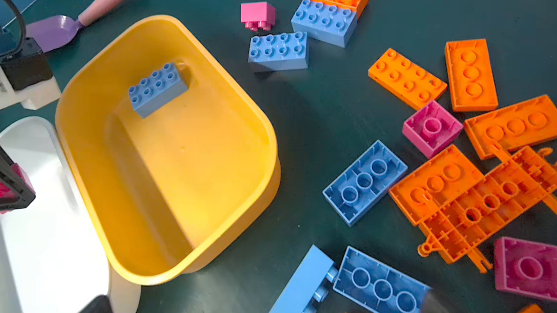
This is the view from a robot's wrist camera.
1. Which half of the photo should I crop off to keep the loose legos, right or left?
left
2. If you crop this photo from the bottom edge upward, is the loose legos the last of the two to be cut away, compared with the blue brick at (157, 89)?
no
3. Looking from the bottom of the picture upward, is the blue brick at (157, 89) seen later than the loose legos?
yes
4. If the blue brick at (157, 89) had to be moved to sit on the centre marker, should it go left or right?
right
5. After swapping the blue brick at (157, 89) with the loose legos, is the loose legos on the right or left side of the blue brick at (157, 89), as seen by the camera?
left
